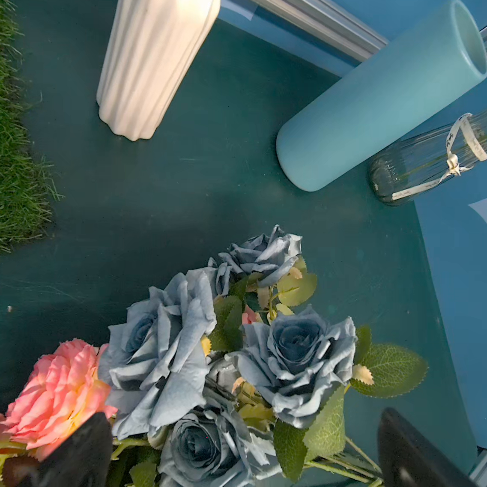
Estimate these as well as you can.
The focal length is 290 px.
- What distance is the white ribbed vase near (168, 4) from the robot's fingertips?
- About 7.6 inches.
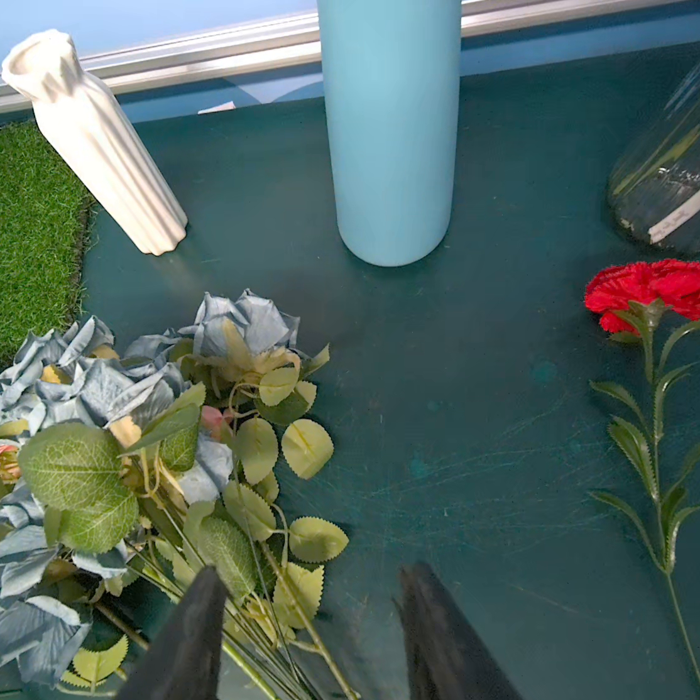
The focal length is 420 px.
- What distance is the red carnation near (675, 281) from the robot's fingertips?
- About 12.5 inches.
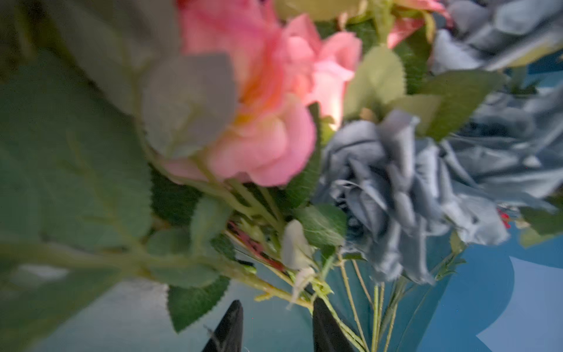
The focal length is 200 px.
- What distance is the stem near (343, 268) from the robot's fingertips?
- About 5.3 inches.
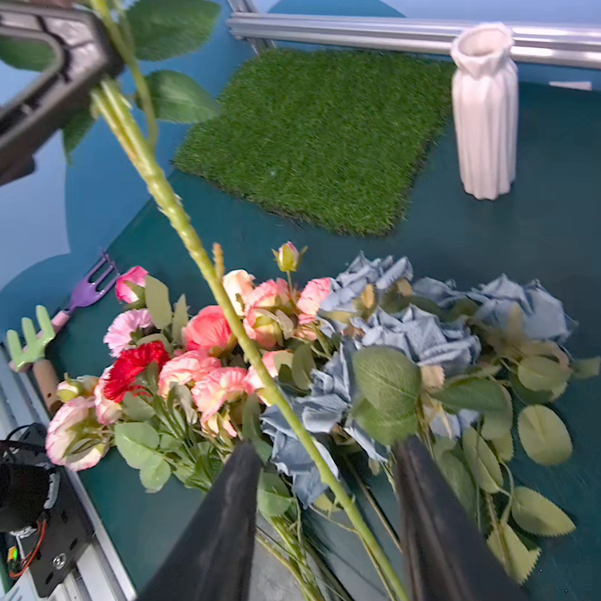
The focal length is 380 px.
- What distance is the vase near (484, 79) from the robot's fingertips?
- About 13.5 inches.
